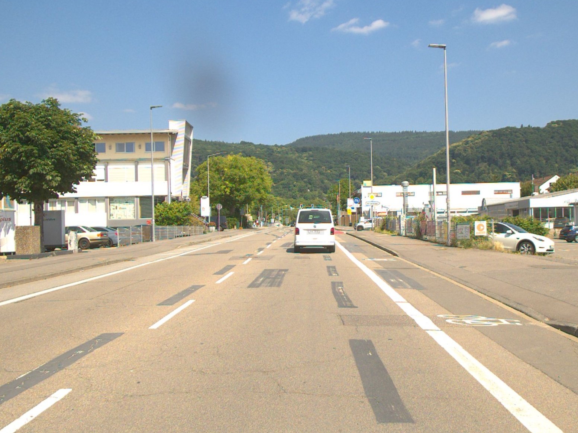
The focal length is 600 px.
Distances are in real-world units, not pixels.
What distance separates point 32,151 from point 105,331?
762 inches

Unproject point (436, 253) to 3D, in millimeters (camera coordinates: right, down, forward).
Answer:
(5962, 1427, 24091)

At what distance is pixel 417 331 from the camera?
8.24 meters

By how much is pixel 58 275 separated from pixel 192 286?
7.74m

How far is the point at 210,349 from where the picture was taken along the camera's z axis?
7.12 m

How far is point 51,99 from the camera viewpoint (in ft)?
90.3

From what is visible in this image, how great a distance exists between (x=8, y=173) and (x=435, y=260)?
17630 mm

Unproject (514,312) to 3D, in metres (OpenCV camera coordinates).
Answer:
(3.88, 1.58, 10.19)

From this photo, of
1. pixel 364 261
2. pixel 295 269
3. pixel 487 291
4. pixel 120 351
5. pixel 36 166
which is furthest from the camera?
pixel 36 166

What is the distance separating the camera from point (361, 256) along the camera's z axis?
24.6m

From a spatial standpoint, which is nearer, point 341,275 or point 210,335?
point 210,335

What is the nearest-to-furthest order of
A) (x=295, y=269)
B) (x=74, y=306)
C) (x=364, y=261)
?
1. (x=74, y=306)
2. (x=295, y=269)
3. (x=364, y=261)

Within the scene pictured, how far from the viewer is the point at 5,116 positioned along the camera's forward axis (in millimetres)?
26677

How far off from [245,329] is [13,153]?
20.7 meters

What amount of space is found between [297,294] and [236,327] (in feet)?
12.0

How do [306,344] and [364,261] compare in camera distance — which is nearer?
[306,344]

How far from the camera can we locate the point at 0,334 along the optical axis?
28.3 ft

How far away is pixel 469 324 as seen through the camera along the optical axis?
889 cm

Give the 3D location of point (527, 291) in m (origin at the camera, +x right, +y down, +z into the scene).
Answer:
(4.86, 1.46, 12.05)

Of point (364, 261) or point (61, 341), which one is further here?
point (364, 261)

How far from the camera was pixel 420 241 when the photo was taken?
31.8 meters

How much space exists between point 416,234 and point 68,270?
2358 cm

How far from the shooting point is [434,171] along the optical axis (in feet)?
207
